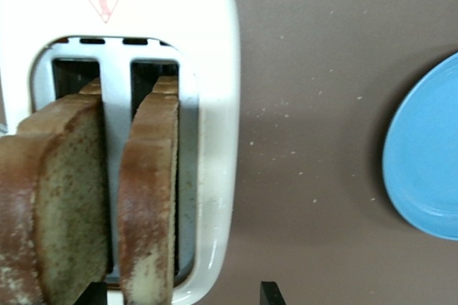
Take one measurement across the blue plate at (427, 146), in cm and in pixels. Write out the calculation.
Physical span ≈ 16.1 cm
Edge pixels: (427, 74), (427, 232)
Span in pixels = 232 - 74 = 158 px
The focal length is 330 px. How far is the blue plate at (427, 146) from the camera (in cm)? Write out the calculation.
Distance = focal length * physical span / span in pixels = 330 * 16.1 / 158 = 33.6 cm
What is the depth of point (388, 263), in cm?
37.9
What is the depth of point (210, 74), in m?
0.167
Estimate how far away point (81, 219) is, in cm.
16.1
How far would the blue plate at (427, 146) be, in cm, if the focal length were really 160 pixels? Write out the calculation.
Distance = focal length * physical span / span in pixels = 160 * 16.1 / 158 = 16.3 cm
